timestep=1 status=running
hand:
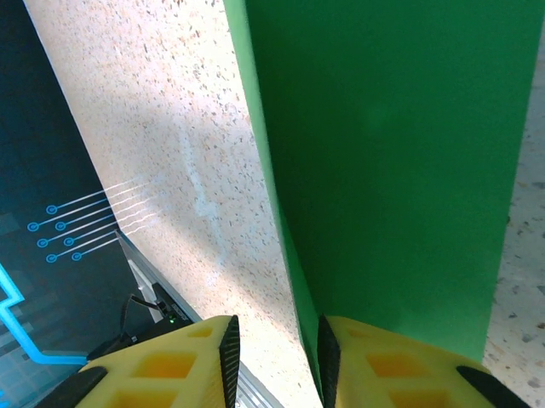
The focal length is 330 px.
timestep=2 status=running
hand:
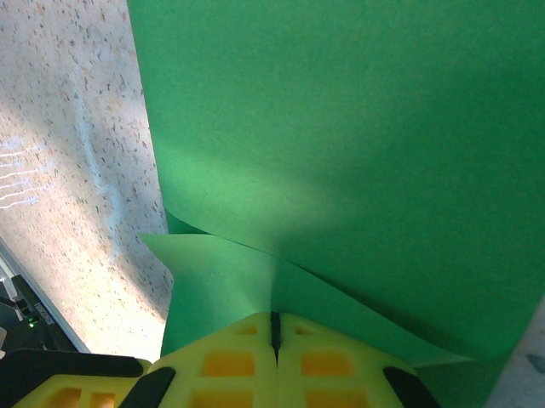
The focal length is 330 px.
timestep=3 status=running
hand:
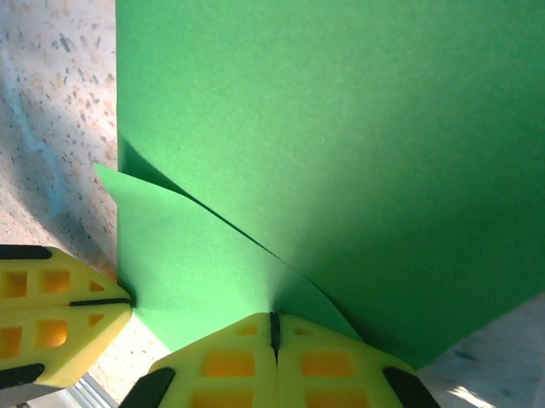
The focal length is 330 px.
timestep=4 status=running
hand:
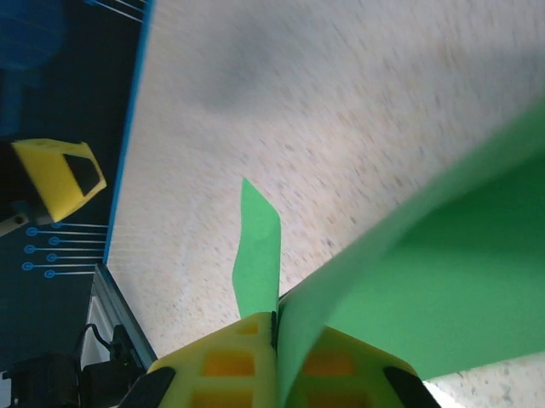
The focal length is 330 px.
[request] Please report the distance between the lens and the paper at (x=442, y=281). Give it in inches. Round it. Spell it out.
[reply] Seven inches
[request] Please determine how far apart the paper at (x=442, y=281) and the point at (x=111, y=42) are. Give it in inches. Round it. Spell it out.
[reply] Twenty-eight inches
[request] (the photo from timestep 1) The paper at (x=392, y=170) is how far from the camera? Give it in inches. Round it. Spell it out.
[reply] Four inches
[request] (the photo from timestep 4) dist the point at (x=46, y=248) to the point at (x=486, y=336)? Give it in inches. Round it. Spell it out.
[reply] Thirty inches
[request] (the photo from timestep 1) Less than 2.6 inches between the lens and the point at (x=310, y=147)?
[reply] No
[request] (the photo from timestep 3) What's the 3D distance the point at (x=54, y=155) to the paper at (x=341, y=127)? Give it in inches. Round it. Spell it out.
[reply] Five inches
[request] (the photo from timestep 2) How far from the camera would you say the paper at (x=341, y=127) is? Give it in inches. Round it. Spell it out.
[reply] Two inches
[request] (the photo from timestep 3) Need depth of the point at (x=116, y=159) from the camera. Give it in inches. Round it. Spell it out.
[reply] Four inches
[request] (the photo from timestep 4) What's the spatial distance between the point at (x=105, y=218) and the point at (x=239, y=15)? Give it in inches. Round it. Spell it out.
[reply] Twenty-one inches
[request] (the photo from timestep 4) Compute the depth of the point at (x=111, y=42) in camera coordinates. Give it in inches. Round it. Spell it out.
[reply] Twenty-five inches
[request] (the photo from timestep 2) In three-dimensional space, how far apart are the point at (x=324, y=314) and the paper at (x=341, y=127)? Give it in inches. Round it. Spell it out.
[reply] Two inches
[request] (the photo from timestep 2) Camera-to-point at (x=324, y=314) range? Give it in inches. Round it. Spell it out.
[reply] Three inches
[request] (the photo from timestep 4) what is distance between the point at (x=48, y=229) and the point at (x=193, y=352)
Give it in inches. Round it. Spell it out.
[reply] Twenty-nine inches
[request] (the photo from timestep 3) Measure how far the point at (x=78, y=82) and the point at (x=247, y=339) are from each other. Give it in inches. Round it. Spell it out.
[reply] Four inches
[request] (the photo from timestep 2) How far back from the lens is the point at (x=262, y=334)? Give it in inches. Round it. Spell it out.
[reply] Three inches
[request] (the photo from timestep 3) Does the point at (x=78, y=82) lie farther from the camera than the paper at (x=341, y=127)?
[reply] Yes
